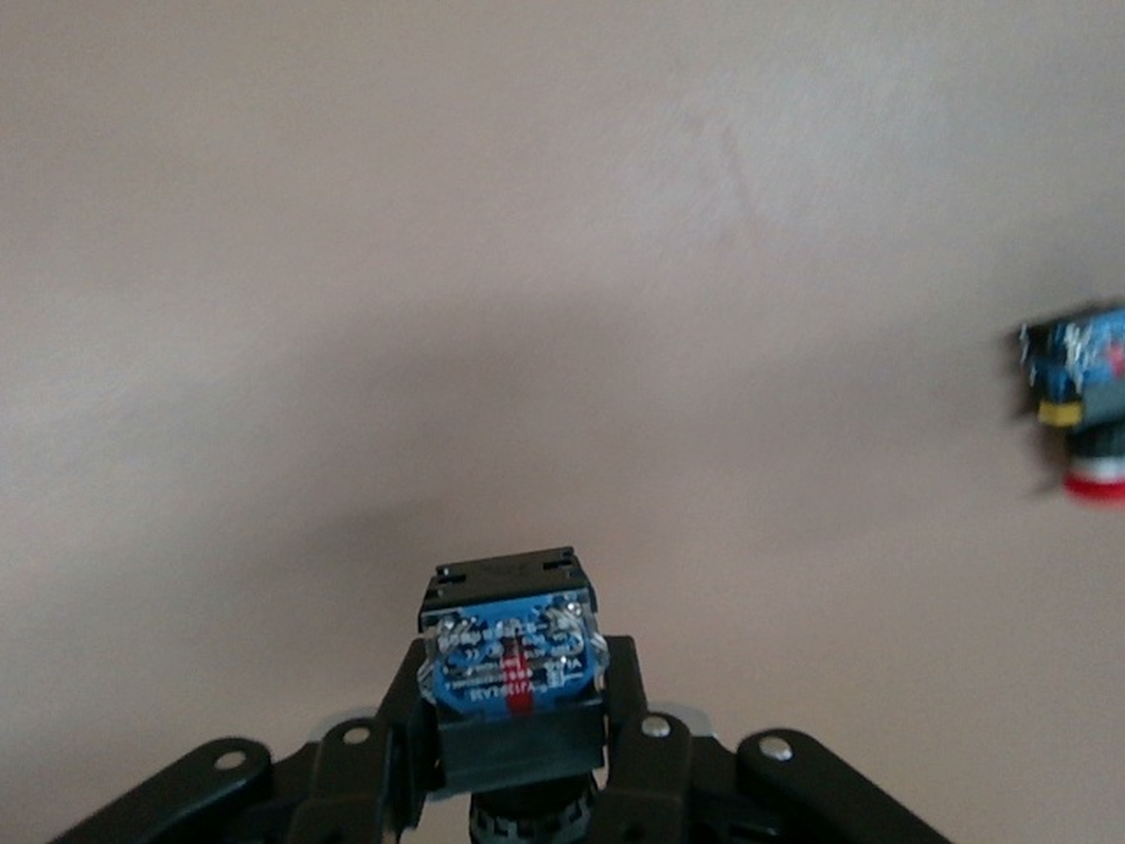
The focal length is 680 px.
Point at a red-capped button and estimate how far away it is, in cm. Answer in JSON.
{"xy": [1083, 401], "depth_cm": 25.9}
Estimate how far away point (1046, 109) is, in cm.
26.3
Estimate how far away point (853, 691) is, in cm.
31.9
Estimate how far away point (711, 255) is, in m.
0.275
